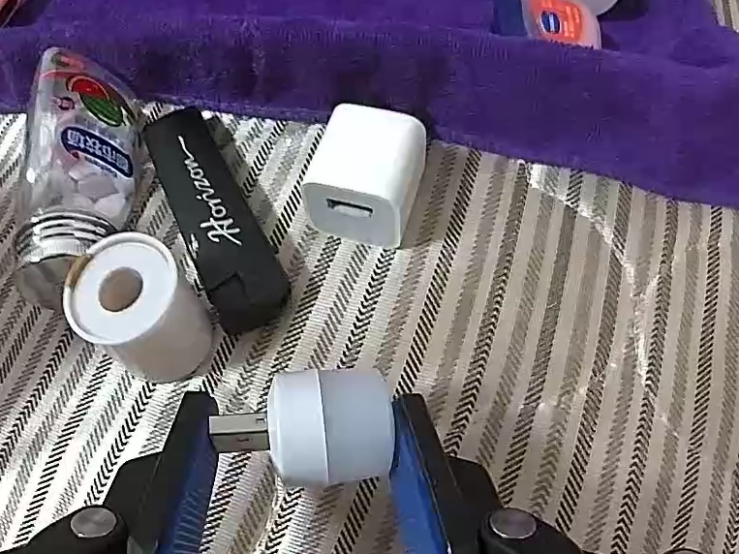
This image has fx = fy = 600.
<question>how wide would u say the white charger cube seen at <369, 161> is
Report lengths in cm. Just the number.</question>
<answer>2.8</answer>
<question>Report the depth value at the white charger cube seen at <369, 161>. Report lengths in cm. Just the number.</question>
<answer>15.0</answer>
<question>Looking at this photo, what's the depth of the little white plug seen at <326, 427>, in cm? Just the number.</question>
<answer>10.4</answer>
